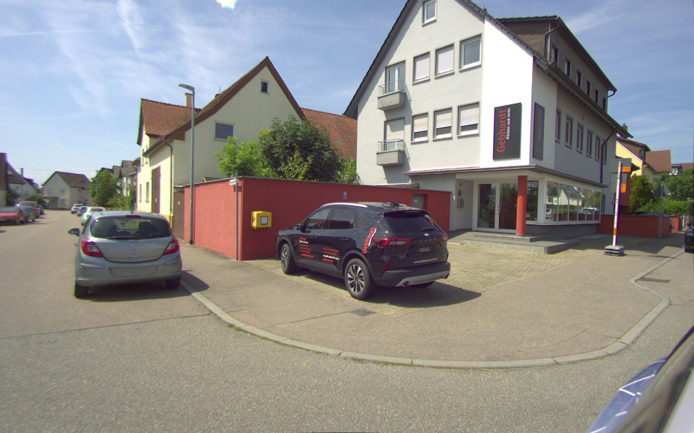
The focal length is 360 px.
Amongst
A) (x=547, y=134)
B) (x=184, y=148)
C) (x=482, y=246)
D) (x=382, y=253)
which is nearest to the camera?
(x=382, y=253)

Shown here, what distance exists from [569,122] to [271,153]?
1432 centimetres

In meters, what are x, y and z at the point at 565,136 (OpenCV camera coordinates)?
(10.27, -3.38, 16.55)

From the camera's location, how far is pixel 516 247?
1260 centimetres

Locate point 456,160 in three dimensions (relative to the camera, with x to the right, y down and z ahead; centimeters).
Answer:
(502, -220, 1580)

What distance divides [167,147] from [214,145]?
8.75 feet

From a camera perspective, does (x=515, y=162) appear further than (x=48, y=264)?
Yes

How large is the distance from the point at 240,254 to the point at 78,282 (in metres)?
4.79

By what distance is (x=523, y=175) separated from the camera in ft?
44.9

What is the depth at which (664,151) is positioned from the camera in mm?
52865

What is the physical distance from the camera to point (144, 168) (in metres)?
28.4

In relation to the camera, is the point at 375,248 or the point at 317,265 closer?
the point at 375,248

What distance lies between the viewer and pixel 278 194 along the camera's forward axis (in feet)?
36.2

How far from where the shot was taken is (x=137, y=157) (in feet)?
101

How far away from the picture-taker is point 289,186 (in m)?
11.3

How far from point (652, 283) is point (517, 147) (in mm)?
7073

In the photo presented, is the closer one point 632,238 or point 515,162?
point 515,162

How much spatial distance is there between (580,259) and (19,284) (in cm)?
1384

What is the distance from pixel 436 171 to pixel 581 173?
8476mm

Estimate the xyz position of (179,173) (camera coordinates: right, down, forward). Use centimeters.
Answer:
(-867, -199, 1909)

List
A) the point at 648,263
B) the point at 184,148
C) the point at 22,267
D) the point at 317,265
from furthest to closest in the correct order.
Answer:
the point at 184,148 → the point at 648,263 → the point at 22,267 → the point at 317,265

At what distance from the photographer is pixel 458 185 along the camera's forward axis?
625 inches

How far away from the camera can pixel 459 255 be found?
36.9 ft
